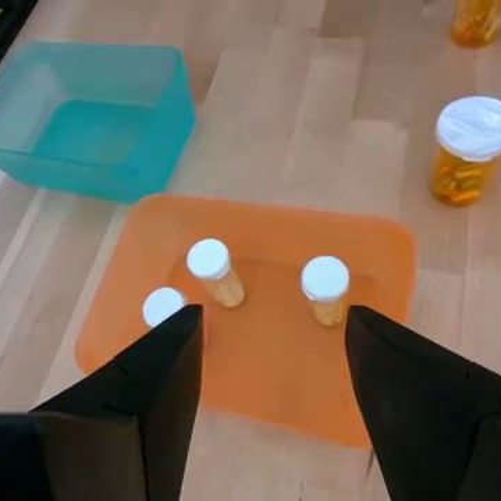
Input: Lateral shift needed to align the end effector with the round white cap near [326, 272]?
Output: Right 4.3 centimeters.
Input: Where is the bottle near [476, 125] vertically relative to where my hand is pointing, in the wrist camera image?
Output: Up 3.6 centimeters.
Input: I need to line up with the bottle near [476, 125]. How far sideways?
Output: Right 14.1 centimeters.
Input: Along the approach axis, how far is the bottle near [476, 125] ahead of the jaws?
Output: 19.3 centimeters.
